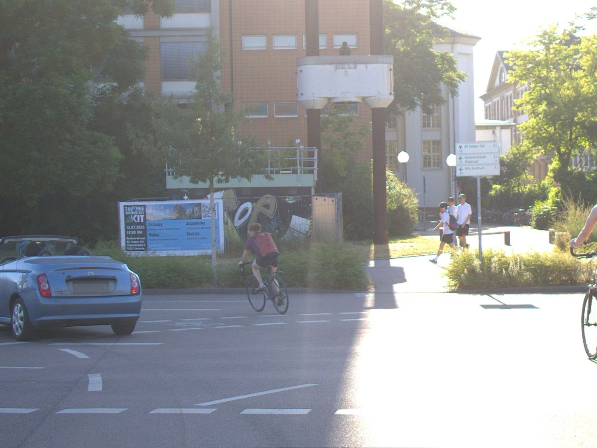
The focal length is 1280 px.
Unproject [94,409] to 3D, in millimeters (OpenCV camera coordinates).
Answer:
(-1566, 1420, 9866)

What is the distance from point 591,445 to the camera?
7.87m

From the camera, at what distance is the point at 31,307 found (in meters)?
16.9

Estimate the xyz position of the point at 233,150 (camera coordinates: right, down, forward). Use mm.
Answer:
(-1541, -1718, 30222)

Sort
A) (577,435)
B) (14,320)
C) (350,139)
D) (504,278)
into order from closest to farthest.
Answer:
(577,435) → (14,320) → (504,278) → (350,139)

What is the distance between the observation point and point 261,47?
225ft

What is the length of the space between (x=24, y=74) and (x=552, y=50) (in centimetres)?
3347

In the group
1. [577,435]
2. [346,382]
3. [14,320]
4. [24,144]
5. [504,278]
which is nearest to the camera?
[577,435]

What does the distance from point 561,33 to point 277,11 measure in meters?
15.1

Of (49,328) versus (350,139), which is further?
(350,139)

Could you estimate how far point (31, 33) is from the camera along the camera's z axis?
50.9 meters

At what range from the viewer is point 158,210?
40.5 metres

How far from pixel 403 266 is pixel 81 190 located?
65.4 feet

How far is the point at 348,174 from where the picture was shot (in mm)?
53001

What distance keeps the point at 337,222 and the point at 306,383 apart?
99.8 ft

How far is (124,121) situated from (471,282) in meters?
25.1

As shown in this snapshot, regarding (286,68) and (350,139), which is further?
(286,68)

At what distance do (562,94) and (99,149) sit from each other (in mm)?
30341

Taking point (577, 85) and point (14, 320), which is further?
point (577, 85)

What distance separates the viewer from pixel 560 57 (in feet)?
220

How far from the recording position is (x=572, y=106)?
6393 cm

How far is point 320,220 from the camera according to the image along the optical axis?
135 feet

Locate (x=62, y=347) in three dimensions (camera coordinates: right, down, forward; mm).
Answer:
(-2925, 1522, 15907)
